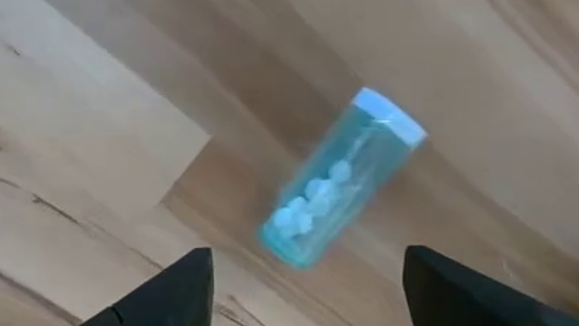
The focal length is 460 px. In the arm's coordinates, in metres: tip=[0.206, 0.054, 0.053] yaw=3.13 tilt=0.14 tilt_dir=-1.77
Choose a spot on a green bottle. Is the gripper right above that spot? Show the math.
Green bottle: at (341, 177)
Where the gripper would land: (298, 203)
Gap right in the picture ≈ 0.015 m
Gap up in the picture ≈ 0.009 m
Picture right, in the arm's axes = (cos(yaw), sin(yaw)) = (cos(3.13), sin(3.13)) = (-1.000, 0.012)
Picture up, in the arm's axes = (-sin(yaw), cos(yaw)) = (-0.012, -1.000)
Move = gap right × picture right + gap up × picture up = 0.015 × (-1.000, 0.012) + 0.009 × (-0.012, -1.000) = (-0.015, -0.009) m
Target = tip + move = (0.206, 0.054) + (-0.015, -0.009) = (0.191, 0.045) m
Distance to move = √((-0.015)² + (-0.009)²) = 0.017 m
Lined up (within 0.02 m)? 0.017 < 0.02, so yes
